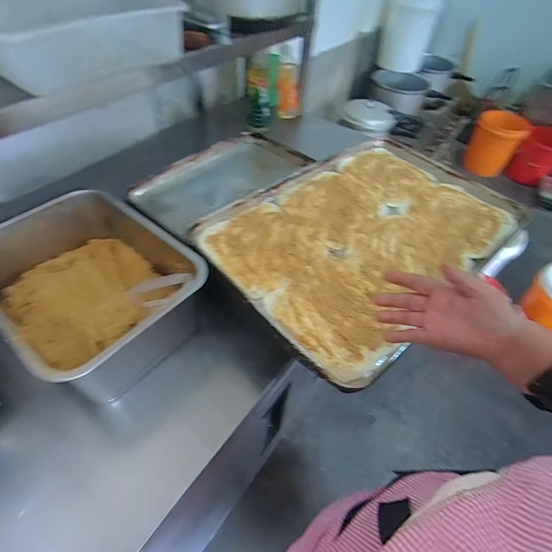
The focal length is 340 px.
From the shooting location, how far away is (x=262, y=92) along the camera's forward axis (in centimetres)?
102.9

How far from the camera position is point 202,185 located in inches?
33.51

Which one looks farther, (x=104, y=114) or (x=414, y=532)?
(x=104, y=114)

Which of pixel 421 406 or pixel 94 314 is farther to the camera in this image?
pixel 421 406

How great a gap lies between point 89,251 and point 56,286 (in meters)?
0.091

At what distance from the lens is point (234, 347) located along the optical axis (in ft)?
2.254

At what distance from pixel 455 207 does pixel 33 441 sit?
0.912 metres

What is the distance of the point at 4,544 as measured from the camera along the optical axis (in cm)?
48.9

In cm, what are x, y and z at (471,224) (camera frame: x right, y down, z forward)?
(40.0, -10.5, 70.3)

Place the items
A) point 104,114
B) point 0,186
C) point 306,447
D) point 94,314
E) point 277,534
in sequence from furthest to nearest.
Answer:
point 306,447 → point 277,534 → point 104,114 → point 0,186 → point 94,314

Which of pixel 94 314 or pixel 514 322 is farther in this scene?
pixel 94 314

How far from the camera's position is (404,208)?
72.7 cm

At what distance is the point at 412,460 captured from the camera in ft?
4.151

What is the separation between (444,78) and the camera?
2.246m

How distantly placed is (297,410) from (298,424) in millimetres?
47

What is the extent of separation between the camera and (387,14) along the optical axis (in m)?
1.835

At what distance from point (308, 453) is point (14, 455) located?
93.3 centimetres

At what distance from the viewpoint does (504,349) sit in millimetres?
370

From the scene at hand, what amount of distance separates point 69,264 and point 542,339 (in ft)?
2.426

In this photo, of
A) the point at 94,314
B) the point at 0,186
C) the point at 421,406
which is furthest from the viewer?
the point at 421,406

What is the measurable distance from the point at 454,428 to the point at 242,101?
1551 millimetres

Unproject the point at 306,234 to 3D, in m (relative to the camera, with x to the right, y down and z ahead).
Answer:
(0.057, -0.078, 0.649)

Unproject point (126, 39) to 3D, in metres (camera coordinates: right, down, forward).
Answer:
(-0.251, -0.398, 0.577)
